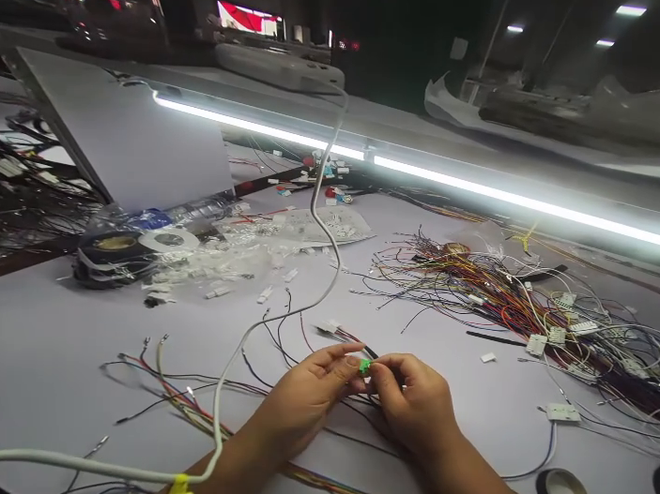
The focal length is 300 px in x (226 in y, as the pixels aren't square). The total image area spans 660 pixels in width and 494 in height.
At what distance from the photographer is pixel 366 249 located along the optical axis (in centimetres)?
61.7

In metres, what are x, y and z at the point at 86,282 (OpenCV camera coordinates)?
(-0.330, 0.068, 0.520)

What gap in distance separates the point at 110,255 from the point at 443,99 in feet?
1.730

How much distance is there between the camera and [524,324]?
16.42 inches

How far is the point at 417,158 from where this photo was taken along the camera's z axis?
0.843 ft

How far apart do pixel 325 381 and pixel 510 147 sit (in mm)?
316

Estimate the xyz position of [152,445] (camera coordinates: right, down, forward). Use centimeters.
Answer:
(-16.2, 25.2, 32.8)

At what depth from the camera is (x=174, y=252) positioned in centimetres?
53.7

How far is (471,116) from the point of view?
0.249 m

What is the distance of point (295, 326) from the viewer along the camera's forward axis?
446 millimetres

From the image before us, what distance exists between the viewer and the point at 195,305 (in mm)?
496

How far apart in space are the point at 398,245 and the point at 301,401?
0.438 meters

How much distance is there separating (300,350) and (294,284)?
0.153 metres

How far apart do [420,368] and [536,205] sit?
0.780 feet

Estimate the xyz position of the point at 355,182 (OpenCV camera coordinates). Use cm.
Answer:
(8.0, -25.3, 89.3)

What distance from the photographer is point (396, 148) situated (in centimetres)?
26.6

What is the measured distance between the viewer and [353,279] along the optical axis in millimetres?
539
